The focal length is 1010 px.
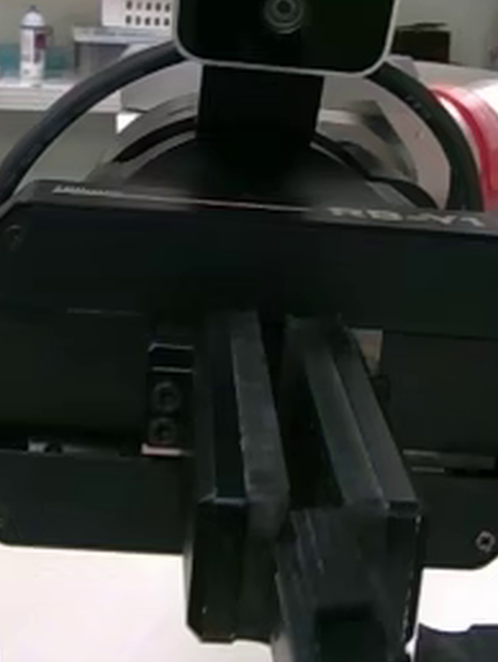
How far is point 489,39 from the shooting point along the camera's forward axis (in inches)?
129.56

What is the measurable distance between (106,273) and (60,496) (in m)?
0.041

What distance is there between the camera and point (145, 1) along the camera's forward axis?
267.5 cm

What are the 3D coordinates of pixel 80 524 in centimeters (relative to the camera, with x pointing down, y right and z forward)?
(3.4, -3.0, 18.4)

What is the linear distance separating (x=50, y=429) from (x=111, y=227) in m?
0.037

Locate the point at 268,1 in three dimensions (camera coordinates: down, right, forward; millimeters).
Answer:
(-63, 4, 185)

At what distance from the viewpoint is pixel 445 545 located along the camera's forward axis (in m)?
0.190

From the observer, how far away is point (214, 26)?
189mm

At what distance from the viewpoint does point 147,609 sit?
755mm

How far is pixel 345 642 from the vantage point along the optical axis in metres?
0.109

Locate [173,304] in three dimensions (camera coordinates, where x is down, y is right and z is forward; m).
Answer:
(-0.005, -0.013, 0.170)

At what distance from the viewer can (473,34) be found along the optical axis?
327.0cm

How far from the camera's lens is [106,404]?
0.175m

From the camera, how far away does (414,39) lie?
318.8 cm
